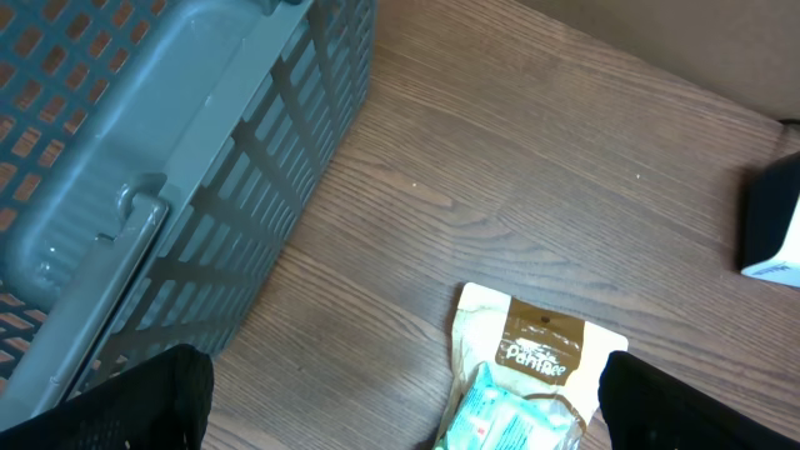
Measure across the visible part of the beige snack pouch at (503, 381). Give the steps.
Actual span ≈ 12.9 cm
Endpoints: (453, 365), (594, 412)
Span in the image = √((594 − 453)² + (412 − 365)²) = 149 px
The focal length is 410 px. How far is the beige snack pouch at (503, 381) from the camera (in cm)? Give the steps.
Distance from the camera = focal length × actual span / span in the image = 410 × 12.9 / 149 = 35.5 cm
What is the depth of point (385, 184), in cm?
42.6
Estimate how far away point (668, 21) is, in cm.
41.8
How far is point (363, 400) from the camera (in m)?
0.383
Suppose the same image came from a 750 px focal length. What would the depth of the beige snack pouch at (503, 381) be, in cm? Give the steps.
Distance from the camera = focal length × actual span / span in the image = 750 × 12.9 / 149 = 64.9 cm
